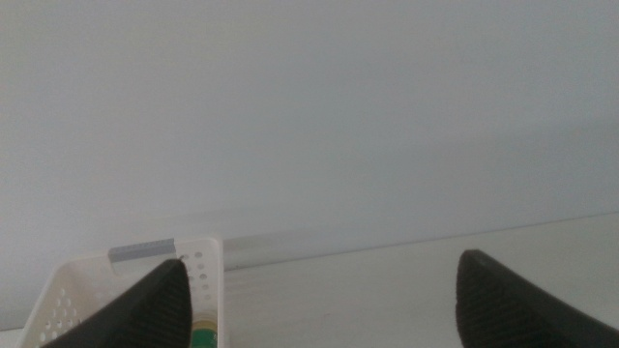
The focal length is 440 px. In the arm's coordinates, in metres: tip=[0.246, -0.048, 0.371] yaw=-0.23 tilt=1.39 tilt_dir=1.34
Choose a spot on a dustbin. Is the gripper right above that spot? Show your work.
Dustbin: pixel (208, 266)
Where the gripper would land: below the image
Error right in the image ~ -0.132 m
Error up in the image ~ 0.308 m
Image right, in the arm's axes = (cos(yaw), sin(yaw)) = (cos(-0.23), sin(-0.23)) = (0.974, -0.228)
Image up, in the arm's axes = (-sin(yaw), cos(yaw)) = (0.228, 0.974)
Move = error right * image right + error up * image up = -0.132 * (0.974, -0.228) + 0.308 * (0.228, 0.974) = (-0.058, 0.330) m
New position = tip + move = (0.246, -0.048) + (-0.058, 0.330) = (0.188, 0.282) m
Distance to move = sqrt((-0.058)**2 + 0.330**2) = 0.335 m
Lined up (within 0.02 m)? 0.335 >= 0.02, so no
